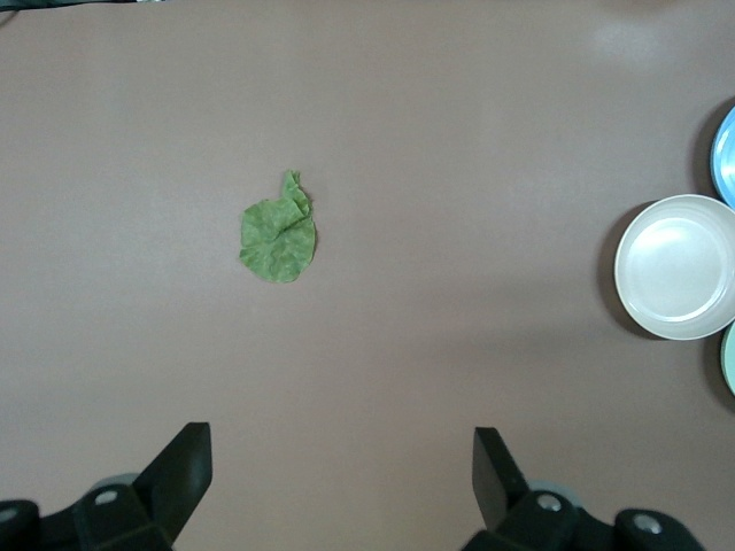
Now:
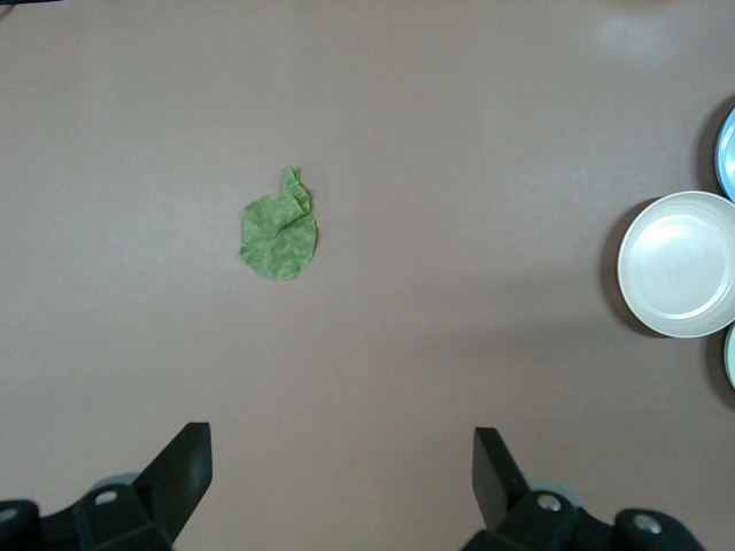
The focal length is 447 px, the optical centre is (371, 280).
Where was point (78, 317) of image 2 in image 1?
[79, 319]
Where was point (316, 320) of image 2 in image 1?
[315, 323]
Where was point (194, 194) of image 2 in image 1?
[195, 197]
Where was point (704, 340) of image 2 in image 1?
[701, 342]
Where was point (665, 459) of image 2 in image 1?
[663, 461]
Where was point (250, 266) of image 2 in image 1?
[250, 269]
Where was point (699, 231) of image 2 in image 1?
[696, 234]
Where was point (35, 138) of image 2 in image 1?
[37, 142]
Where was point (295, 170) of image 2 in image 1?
[295, 174]
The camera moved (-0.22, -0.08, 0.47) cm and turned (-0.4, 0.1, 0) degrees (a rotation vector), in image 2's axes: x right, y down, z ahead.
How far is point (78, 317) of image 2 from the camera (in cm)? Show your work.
Match in image 1: (79, 319)
Lens distortion: small
With the camera's turn undone = (79, 319) rotated by (0.4, -0.1, 0) degrees = (78, 316)
Shift in y = 316 - 317 = -1 px, too small to triangulate
Depth: about 60.6 cm
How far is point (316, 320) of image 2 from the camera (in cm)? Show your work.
Match in image 1: (315, 323)
Lens distortion: small
With the camera's turn undone = (315, 323) rotated by (0.4, -0.1, 0) degrees = (314, 320)
Shift in x = 314 - 316 = -2 px, too small to triangulate
Depth: about 61.4 cm
